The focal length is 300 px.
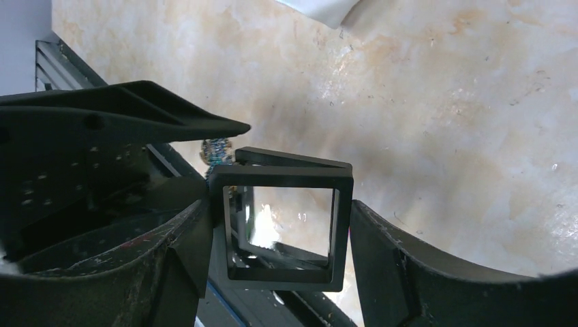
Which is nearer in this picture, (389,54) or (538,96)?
(538,96)

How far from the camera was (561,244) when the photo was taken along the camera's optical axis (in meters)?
0.145

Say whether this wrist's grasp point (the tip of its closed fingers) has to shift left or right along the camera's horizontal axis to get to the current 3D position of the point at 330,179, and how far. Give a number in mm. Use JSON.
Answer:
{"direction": "right", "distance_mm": 23}

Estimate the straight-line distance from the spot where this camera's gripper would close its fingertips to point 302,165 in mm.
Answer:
29

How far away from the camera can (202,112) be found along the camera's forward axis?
0.186m

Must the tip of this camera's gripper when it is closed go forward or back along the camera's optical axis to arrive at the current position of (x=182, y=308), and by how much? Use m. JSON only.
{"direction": "back", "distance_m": 0.054}

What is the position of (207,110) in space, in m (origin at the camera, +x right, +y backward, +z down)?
(-0.080, -0.288, -0.054)

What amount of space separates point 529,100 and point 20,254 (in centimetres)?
25.9

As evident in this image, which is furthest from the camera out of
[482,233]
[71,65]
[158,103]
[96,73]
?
[71,65]

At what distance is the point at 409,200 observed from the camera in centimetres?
18.6

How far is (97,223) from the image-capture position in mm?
161

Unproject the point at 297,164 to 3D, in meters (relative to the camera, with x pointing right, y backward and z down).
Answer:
(0.005, -0.166, -0.001)

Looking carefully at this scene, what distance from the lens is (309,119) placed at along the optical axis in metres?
0.222

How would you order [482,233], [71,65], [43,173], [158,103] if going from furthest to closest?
[71,65] > [158,103] > [482,233] > [43,173]

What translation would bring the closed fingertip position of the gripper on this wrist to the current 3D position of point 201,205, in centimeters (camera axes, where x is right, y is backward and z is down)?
(-3.4, 2.0, -0.3)

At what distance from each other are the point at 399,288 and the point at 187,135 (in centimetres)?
13.0

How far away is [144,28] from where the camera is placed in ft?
1.087

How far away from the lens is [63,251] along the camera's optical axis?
0.143 metres

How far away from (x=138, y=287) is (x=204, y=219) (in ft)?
0.174

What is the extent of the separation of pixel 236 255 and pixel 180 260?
73 millimetres

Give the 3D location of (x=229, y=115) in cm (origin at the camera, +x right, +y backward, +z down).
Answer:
(-5.5, -27.1, -4.6)

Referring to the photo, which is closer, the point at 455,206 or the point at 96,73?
the point at 455,206

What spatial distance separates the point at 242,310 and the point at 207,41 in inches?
10.45

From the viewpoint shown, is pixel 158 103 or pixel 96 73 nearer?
pixel 158 103

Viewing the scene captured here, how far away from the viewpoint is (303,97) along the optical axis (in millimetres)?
222

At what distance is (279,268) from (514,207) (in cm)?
13.0

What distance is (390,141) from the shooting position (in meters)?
0.188
